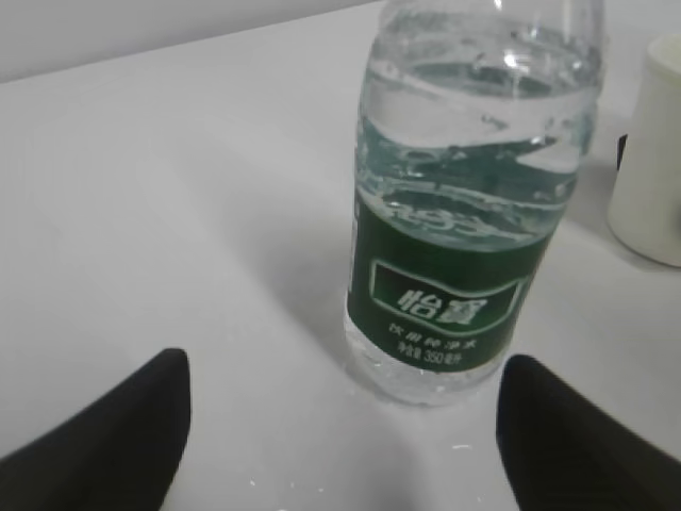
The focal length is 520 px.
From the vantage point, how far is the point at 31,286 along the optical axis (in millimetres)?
194

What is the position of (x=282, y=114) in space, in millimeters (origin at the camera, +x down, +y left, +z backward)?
(-76, 37, -316)

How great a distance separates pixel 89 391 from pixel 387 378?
0.306 ft

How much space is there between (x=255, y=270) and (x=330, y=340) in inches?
1.79

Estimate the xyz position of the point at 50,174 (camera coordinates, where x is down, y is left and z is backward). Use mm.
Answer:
(-31, 137, -246)

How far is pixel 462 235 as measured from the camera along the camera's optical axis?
4.64 inches

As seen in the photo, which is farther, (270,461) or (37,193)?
(37,193)

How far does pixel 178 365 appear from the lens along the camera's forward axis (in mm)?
108

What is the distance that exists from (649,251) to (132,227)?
224 millimetres

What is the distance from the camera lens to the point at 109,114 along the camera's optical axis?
294 millimetres

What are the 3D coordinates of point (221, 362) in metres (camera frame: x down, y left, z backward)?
(0.041, 0.041, -0.178)

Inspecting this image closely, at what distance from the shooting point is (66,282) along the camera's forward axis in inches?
7.77

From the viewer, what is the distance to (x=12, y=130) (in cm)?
26.9

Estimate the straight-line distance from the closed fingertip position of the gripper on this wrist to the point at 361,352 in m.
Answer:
0.047

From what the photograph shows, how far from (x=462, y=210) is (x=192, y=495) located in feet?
0.348

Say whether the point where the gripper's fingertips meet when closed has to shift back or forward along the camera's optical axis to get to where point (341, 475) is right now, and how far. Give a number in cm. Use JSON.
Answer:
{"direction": "forward", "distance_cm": 3.3}

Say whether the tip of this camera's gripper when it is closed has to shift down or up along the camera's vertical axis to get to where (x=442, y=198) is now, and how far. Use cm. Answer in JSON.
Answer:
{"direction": "up", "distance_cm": 4.2}

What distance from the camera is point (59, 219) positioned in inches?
8.78

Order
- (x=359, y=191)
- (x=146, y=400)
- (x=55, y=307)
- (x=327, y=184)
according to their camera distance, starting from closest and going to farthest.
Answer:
(x=146, y=400)
(x=359, y=191)
(x=55, y=307)
(x=327, y=184)

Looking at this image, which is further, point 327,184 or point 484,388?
point 327,184

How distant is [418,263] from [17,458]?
3.37 inches

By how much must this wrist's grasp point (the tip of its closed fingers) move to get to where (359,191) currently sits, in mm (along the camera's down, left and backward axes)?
(-45, -2, -13)

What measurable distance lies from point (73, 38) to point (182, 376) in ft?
1.083

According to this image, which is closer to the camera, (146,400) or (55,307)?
(146,400)

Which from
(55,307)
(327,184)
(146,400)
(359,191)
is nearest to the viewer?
(146,400)

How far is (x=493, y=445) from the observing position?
163mm

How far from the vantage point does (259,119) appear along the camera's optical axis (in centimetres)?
30.8
